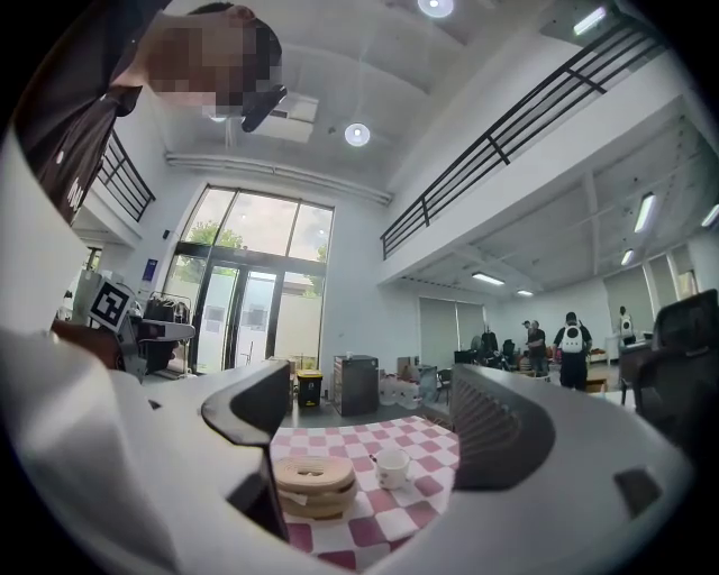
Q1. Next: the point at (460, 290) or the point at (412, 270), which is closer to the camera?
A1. The point at (412, 270).

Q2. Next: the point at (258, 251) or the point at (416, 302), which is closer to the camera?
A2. The point at (258, 251).

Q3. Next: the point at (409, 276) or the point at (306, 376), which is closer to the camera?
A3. The point at (306, 376).

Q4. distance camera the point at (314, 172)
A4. ~3.50 m.

